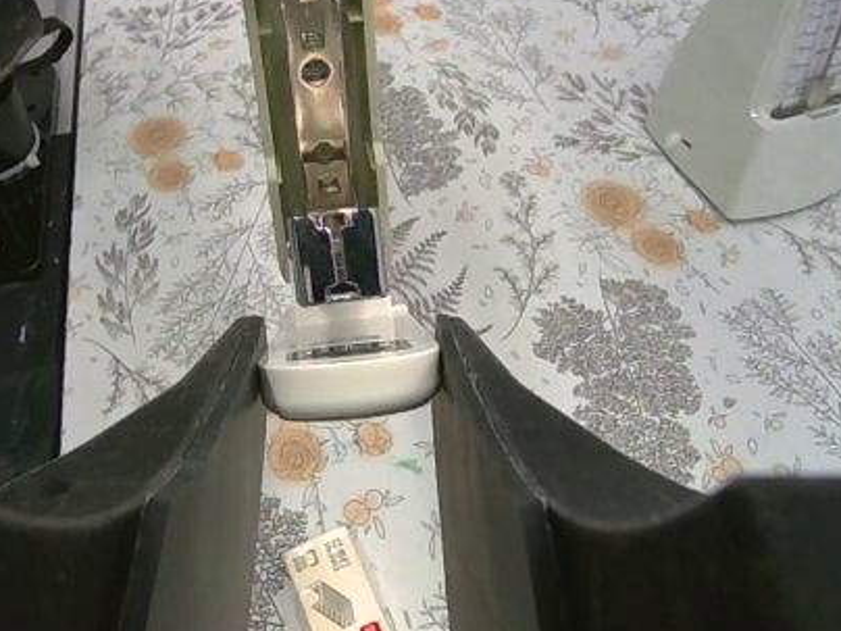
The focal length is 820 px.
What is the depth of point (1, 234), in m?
0.493
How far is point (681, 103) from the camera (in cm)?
51.8
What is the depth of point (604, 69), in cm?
60.3
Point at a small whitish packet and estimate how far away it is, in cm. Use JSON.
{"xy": [348, 621], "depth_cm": 33.5}
